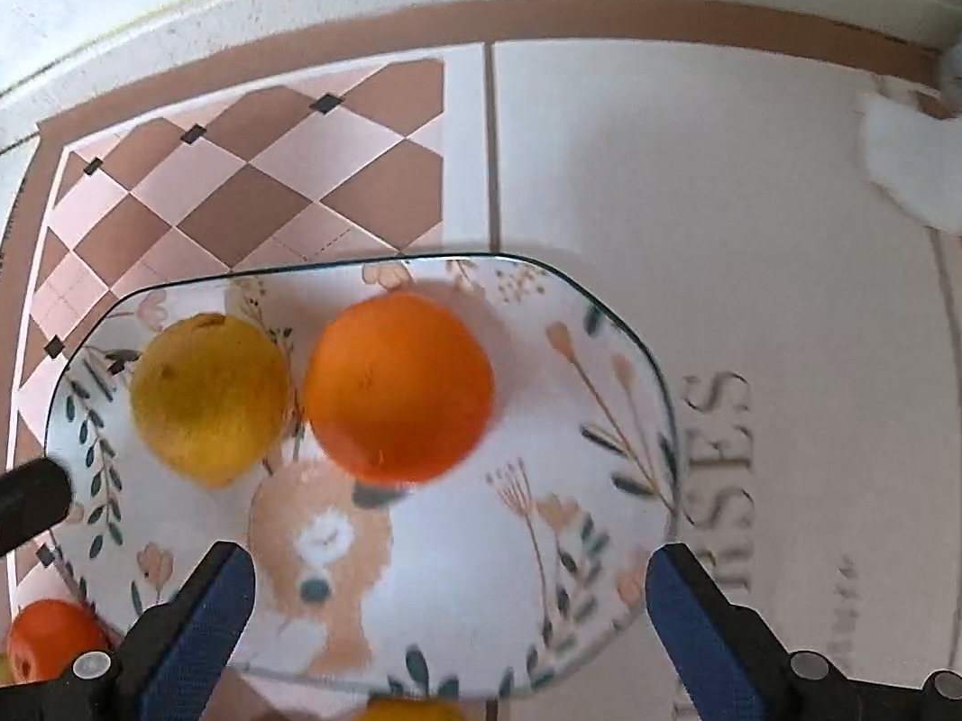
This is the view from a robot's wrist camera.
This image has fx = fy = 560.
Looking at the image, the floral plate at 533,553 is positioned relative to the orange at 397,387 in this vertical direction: down.
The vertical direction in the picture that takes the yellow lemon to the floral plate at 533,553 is down.
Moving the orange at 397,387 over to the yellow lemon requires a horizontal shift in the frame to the left.
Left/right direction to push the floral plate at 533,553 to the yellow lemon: left.
